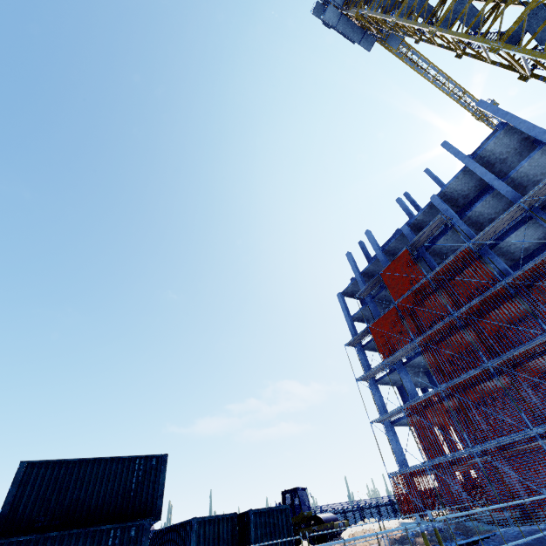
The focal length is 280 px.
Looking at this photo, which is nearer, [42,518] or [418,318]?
[42,518]

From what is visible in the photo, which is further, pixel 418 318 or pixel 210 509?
pixel 210 509

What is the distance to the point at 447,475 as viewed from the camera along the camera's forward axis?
1938cm

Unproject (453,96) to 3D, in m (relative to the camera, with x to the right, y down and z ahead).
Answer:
(28.34, -27.62, 43.37)

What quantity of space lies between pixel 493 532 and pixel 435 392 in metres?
8.18

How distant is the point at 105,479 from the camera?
12933 millimetres

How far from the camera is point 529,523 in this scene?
1593cm

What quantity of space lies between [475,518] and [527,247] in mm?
19728

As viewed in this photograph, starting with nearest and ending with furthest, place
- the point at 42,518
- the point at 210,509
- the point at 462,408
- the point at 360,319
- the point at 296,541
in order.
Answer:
the point at 42,518 → the point at 296,541 → the point at 462,408 → the point at 360,319 → the point at 210,509

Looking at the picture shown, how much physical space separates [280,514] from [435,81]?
54.9 meters

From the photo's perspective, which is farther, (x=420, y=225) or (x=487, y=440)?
(x=420, y=225)

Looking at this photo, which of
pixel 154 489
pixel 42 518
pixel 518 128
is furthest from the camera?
pixel 518 128

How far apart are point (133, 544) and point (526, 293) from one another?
24.4 meters

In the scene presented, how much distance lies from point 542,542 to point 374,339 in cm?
1621

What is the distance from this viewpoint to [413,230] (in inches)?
1203

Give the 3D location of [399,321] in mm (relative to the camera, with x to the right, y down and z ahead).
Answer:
(11635, 4462, 25701)

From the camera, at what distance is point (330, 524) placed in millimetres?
17129

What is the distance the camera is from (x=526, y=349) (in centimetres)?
1706

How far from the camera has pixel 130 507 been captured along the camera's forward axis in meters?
12.7

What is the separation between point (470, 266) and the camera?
21079 mm

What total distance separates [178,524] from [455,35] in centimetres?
2842

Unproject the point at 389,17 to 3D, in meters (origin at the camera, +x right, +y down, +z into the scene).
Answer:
(7.85, -17.22, 18.64)

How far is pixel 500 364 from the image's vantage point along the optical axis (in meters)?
19.0
